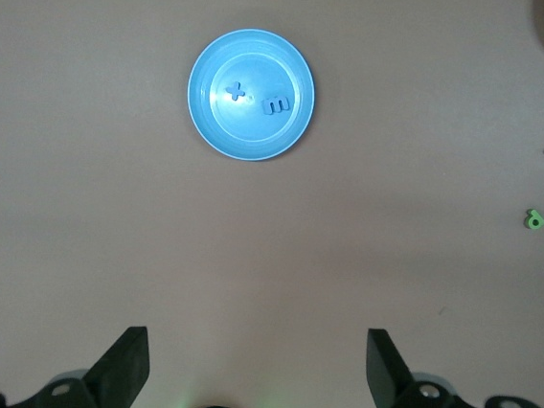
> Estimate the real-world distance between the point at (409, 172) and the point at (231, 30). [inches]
14.6
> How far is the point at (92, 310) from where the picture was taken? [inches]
27.0
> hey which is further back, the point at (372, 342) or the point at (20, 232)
point at (20, 232)
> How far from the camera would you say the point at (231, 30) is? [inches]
23.3
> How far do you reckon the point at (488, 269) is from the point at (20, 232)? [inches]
32.8
